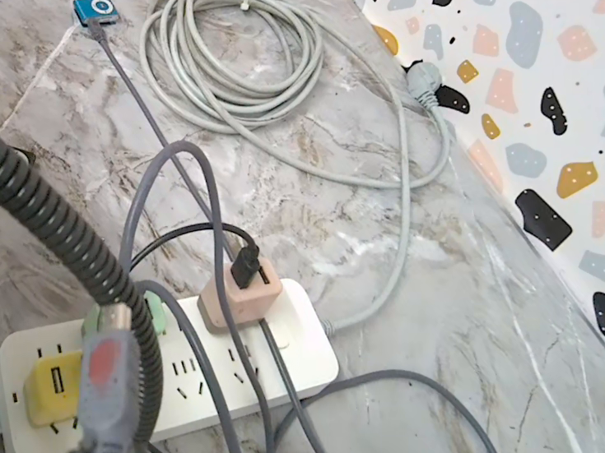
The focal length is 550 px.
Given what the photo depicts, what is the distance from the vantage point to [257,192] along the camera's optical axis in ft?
1.664

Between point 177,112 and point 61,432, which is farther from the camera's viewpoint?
point 177,112

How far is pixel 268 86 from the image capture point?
1.805 feet

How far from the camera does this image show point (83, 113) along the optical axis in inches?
17.78

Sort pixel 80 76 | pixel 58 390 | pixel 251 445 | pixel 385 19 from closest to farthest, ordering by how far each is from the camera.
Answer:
pixel 58 390
pixel 251 445
pixel 80 76
pixel 385 19

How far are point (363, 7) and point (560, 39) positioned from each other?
9.31 inches

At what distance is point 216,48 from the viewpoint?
0.577 metres

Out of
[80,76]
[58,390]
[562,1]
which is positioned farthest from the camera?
[562,1]

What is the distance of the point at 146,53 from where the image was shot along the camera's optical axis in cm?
50.6

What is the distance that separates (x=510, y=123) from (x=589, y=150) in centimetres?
7.3

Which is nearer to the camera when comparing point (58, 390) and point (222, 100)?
point (58, 390)

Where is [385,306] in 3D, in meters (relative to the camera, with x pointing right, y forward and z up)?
(0.059, 0.517, -0.059)

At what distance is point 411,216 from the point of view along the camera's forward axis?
58.8 cm

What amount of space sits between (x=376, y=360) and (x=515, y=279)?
0.190 metres

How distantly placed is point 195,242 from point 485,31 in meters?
0.408

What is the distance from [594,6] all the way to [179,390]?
1.636 ft

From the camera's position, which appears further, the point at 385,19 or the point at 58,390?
the point at 385,19

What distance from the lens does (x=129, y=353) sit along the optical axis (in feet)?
0.310

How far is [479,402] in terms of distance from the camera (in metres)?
0.515

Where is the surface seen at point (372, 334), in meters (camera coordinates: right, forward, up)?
(0.047, 0.494, -0.077)

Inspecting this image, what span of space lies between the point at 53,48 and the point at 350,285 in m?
0.330

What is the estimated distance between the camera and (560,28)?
62.6 cm

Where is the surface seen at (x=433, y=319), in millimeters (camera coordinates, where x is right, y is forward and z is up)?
(97, 535, -69)
